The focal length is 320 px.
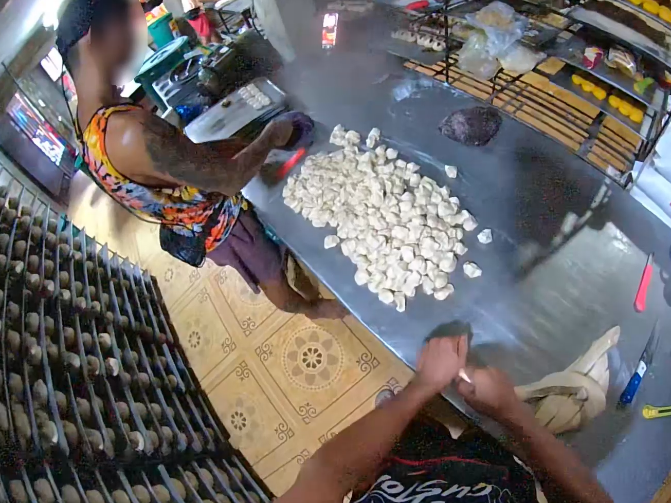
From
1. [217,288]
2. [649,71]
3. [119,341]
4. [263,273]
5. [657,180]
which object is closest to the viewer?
[649,71]

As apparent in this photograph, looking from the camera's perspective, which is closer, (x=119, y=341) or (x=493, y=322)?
(x=493, y=322)

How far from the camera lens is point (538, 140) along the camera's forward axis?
0.771 meters

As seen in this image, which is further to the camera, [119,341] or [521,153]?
[119,341]

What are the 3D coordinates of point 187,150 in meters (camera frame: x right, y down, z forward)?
(-0.323, -0.208, 0.595)

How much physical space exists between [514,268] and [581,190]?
13.20 inches

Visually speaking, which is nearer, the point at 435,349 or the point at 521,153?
the point at 435,349

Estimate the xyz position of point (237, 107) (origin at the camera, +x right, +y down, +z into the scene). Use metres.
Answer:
(-0.419, -0.571, 1.146)

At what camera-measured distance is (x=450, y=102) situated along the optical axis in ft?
3.103

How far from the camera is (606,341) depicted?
1.658 ft

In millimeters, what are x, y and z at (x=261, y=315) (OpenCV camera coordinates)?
(-414, 345, 1674)

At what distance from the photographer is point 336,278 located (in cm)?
78.6

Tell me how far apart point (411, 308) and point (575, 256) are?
435mm

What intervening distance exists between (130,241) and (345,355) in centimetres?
199.6

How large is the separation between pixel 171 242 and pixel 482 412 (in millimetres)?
906

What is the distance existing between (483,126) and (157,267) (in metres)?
2.202

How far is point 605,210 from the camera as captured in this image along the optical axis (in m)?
0.633

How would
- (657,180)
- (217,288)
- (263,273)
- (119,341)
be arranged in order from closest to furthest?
(657,180) < (263,273) < (119,341) < (217,288)

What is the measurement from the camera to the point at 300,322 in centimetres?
161.2

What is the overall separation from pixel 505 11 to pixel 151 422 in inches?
73.64

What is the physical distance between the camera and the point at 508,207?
0.715 m

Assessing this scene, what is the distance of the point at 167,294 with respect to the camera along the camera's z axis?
1.900 meters

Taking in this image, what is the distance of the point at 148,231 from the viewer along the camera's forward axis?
7.320 ft
